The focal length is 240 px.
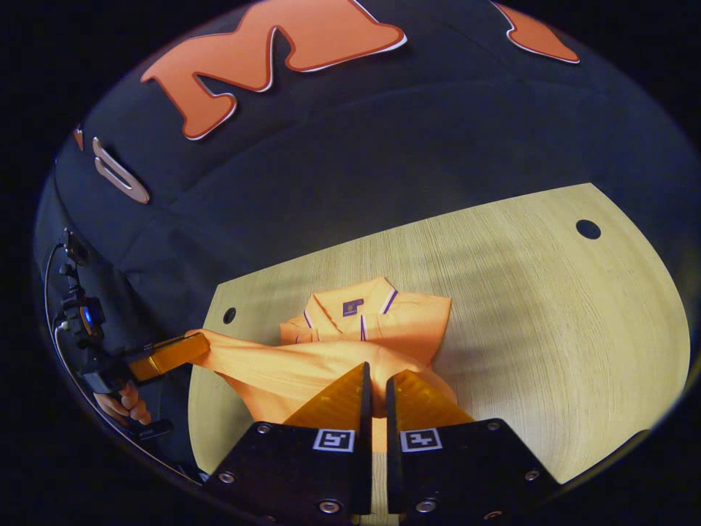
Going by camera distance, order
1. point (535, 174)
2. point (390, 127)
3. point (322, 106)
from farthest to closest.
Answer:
point (535, 174)
point (390, 127)
point (322, 106)

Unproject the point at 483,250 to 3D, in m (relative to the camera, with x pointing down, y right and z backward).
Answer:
(-0.024, 0.215, -0.338)

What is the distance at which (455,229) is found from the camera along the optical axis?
0.395 m

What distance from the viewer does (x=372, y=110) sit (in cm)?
24.6

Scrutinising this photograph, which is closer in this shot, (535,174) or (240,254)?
(535,174)

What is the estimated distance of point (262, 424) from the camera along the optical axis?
6.5cm

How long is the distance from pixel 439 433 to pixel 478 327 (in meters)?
0.245

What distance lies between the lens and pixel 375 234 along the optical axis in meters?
0.478

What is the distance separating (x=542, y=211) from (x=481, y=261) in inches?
7.63

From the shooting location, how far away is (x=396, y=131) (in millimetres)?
274

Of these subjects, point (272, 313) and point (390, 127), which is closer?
point (390, 127)

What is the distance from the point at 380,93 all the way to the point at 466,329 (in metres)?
0.364

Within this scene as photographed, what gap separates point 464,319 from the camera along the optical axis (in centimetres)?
27.8

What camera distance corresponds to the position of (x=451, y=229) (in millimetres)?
399

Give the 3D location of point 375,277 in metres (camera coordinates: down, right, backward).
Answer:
(0.029, 0.043, -0.401)

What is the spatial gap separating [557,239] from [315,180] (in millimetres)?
422

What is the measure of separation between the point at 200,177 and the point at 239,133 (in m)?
0.131

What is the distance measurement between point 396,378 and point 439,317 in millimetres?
198

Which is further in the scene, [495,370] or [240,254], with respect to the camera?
[240,254]

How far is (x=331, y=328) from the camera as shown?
13.94 inches

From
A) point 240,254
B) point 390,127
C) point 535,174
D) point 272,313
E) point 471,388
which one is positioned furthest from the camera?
point 240,254

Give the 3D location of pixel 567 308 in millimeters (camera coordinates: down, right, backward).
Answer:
(68, 286, -205)

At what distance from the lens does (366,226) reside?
18.11 inches
